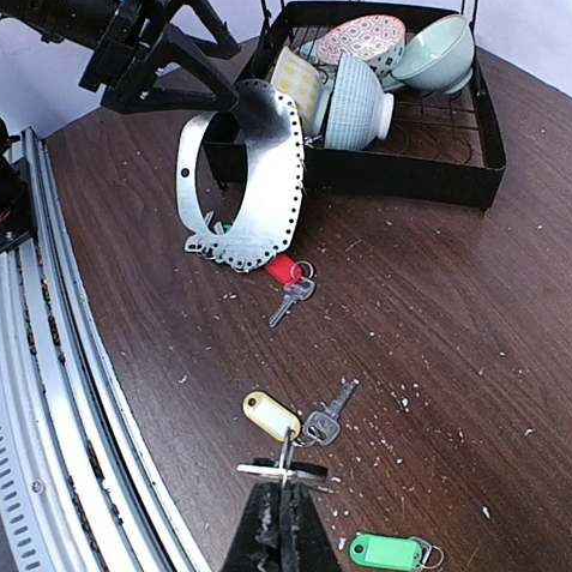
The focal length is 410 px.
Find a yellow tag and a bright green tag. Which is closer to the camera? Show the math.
Yellow tag: pixel (272, 415), depth ≈ 28.8 cm
Bright green tag: pixel (389, 549), depth ≈ 22.2 cm
Comparison: 22.2 < 28.8
Closer to the camera: bright green tag
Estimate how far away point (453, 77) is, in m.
0.394
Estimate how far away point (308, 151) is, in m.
0.335
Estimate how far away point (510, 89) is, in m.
0.479
